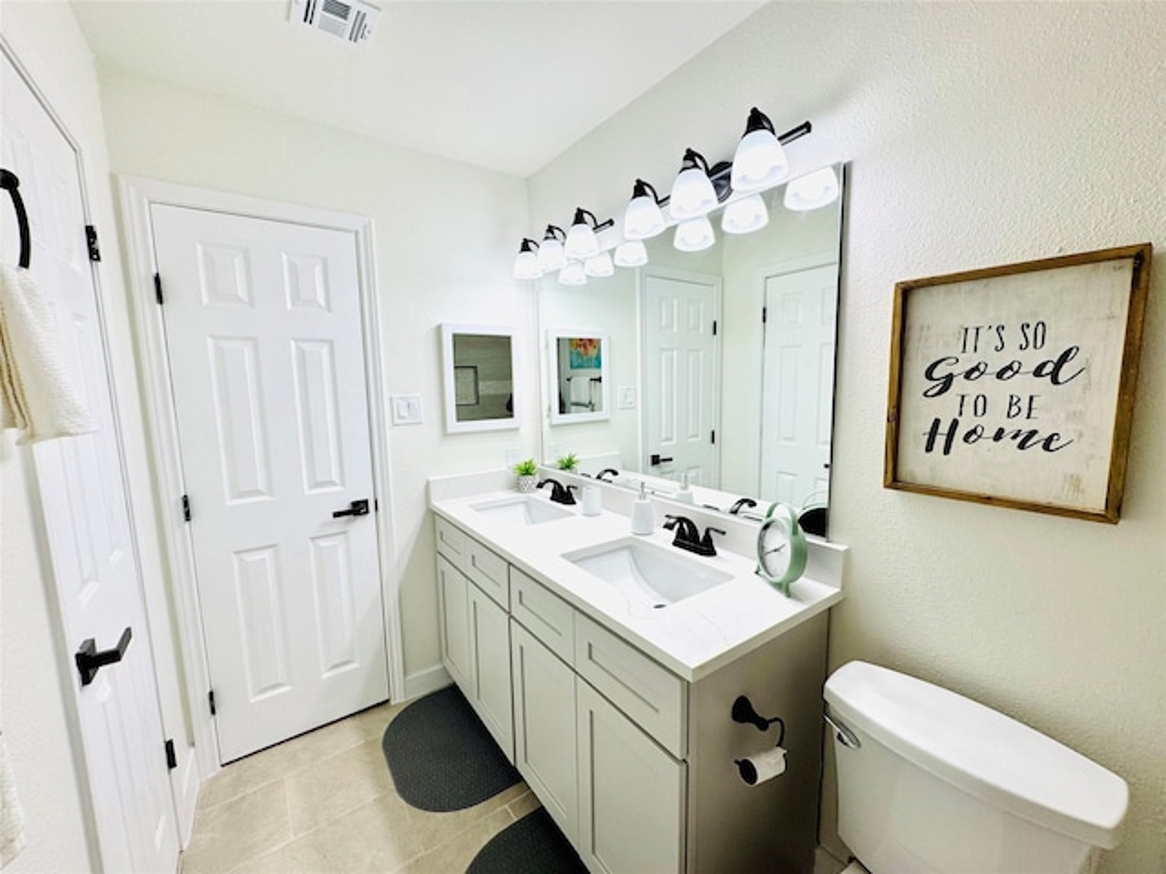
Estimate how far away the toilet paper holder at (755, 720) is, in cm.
109.1
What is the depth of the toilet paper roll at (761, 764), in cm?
103.2
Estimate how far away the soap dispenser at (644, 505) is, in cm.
170.8
